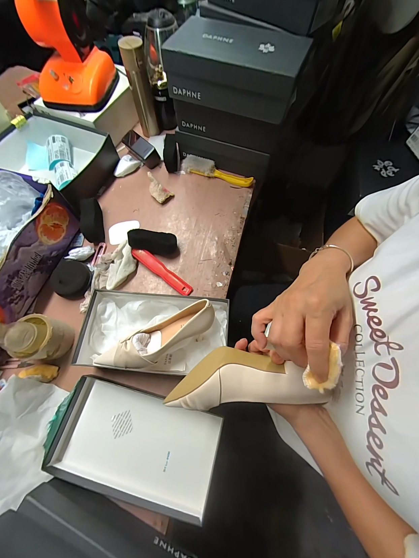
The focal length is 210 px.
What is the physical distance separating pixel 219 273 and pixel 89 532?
0.511 m

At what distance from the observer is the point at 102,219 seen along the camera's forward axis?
61.7cm

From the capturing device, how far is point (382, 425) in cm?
19.3

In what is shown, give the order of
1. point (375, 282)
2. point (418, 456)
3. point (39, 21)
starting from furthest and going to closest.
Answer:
1. point (39, 21)
2. point (375, 282)
3. point (418, 456)

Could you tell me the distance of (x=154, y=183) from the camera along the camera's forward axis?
640 millimetres

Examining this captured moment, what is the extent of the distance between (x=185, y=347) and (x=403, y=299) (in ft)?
1.258

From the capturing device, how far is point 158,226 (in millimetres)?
625

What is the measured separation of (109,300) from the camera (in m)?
0.489

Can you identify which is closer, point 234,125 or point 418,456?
point 418,456

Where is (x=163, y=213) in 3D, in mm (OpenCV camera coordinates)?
(-140, -199, 646)

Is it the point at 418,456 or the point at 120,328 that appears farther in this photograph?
the point at 120,328

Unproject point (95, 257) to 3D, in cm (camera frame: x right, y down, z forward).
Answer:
(-31.2, -5.9, 58.1)

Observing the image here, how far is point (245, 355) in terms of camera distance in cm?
32.0

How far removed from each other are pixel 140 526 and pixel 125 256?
1.735ft

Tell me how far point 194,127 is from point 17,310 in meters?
0.653

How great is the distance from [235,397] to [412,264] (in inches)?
9.69

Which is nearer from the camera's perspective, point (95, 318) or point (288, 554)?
point (95, 318)

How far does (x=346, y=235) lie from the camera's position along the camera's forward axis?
33.6cm

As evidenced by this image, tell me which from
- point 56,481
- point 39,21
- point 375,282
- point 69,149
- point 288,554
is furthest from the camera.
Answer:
point 288,554

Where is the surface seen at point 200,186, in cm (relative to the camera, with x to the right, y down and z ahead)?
(-2.9, -29.4, 67.7)

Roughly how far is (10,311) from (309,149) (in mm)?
1122

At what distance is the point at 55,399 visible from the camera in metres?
0.448

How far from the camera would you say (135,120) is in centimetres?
73.9
